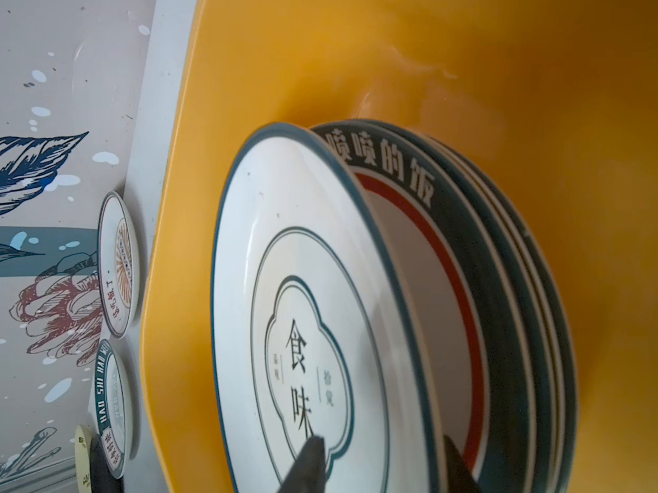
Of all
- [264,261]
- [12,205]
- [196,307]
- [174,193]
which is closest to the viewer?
[264,261]

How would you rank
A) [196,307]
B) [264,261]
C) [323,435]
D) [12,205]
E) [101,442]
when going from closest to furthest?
[323,435], [264,261], [196,307], [12,205], [101,442]

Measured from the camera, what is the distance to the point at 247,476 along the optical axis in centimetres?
17.9

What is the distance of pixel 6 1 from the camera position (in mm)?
388

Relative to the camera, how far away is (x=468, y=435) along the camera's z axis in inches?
3.41

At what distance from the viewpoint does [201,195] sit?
19.5 cm

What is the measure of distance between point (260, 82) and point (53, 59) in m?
0.39

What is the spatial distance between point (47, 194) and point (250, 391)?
484 millimetres

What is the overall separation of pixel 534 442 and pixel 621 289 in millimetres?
53

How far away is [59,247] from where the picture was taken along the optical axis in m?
0.57

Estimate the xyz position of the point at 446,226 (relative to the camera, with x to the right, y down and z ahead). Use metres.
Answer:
(0.033, -0.005, 0.095)

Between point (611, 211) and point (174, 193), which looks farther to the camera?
point (174, 193)

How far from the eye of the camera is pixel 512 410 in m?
0.08

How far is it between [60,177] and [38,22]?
174 millimetres

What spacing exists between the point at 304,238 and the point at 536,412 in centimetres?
8.6

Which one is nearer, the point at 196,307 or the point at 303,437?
the point at 303,437

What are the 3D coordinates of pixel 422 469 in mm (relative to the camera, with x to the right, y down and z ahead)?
(19, 43, 70)

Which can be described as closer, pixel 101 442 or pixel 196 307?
pixel 196 307

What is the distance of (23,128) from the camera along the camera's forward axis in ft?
1.51

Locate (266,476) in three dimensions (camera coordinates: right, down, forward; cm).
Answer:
(-2.7, 10.0, 16.8)

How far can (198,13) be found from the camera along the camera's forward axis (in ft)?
0.50

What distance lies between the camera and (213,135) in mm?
179

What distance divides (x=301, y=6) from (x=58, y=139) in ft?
1.50
